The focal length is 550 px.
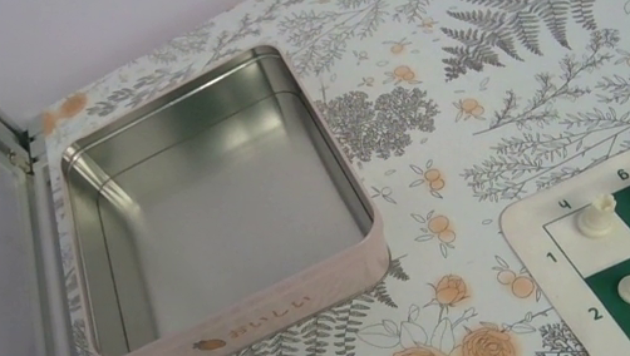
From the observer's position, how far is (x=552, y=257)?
32.0cm

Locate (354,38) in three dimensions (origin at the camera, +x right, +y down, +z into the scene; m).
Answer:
(0.030, -0.112, 0.455)

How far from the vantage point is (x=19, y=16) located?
0.454 meters

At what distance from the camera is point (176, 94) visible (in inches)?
15.77

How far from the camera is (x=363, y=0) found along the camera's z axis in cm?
47.7

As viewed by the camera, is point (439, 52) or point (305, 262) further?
point (439, 52)

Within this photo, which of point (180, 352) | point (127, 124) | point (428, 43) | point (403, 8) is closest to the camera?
point (180, 352)

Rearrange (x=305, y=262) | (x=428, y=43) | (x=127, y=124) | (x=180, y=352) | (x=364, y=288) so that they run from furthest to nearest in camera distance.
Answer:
(x=428, y=43) > (x=127, y=124) > (x=305, y=262) > (x=364, y=288) > (x=180, y=352)

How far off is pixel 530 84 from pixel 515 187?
0.271 ft

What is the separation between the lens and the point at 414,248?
34.3 centimetres

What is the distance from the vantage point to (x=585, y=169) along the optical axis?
13.65 inches

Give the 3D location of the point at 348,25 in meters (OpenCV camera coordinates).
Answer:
(0.026, -0.125, 0.465)

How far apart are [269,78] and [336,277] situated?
17.6 centimetres

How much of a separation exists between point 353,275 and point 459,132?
133 mm

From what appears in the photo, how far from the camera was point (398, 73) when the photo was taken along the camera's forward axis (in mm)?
424

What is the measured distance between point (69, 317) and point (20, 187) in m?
0.175

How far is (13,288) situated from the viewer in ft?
1.361

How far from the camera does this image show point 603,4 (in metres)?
0.413

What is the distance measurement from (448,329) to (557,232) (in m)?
0.085

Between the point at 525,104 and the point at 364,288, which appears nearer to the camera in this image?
the point at 364,288

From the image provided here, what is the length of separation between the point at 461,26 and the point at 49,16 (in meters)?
0.345

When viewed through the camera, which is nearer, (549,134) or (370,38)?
(549,134)

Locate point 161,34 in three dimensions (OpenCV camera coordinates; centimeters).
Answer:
(-14.9, -13.8, 52.0)
